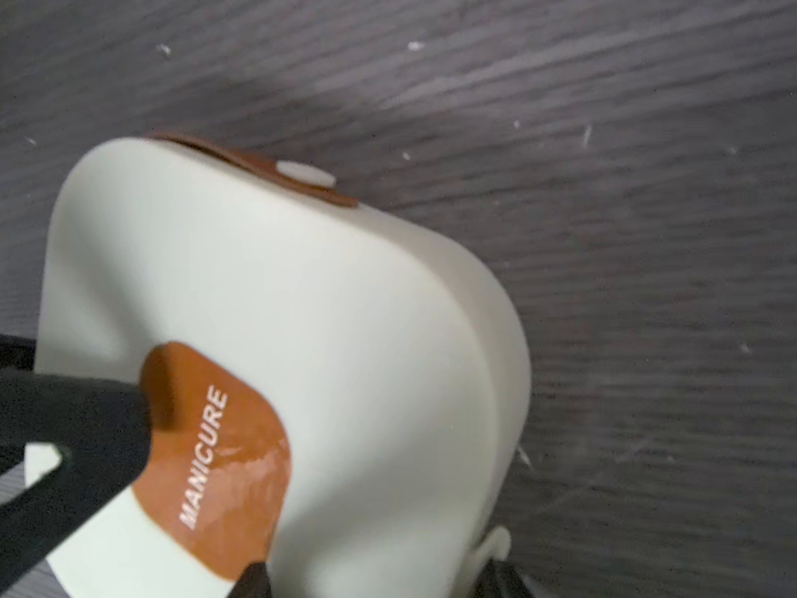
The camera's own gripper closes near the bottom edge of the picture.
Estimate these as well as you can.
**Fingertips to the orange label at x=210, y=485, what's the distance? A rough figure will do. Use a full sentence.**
From the end effector fingertips to the orange label at x=210, y=485 it is 4 centimeters.

